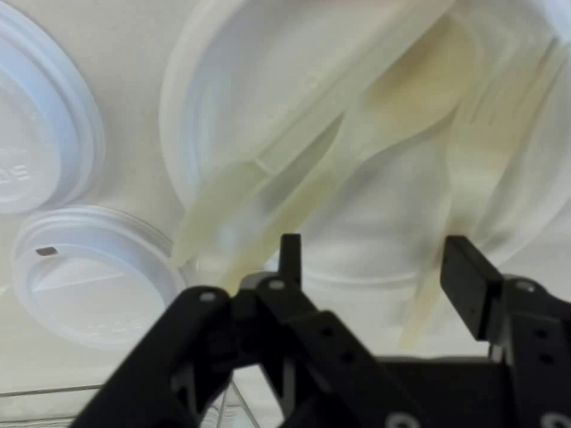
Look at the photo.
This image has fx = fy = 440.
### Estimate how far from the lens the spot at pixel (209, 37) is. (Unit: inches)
5.6

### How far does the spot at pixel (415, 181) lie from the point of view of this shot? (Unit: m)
0.177

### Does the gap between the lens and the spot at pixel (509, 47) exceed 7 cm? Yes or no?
Yes

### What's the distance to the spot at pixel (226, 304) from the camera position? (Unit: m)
0.116

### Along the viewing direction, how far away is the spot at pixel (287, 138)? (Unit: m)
0.163

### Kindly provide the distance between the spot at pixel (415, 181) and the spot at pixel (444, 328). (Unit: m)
0.097

